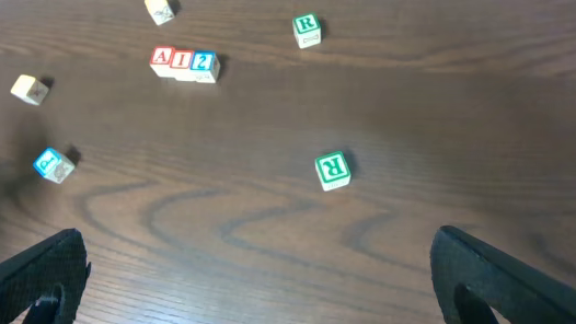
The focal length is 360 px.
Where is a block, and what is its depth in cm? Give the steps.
Location: (330, 164)
Opposite edges: (327, 154), (338, 186)
Span in pixels = sqrt((338 - 327)^2 + (186 - 154)^2) = 34 px
Physical span ≈ 3.6 cm
Depth = focal length * physical span / span in pixels = 360 * 3.6 / 34 = 38.1 cm
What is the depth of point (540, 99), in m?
0.393
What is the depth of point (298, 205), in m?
0.396
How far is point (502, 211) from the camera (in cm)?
35.4
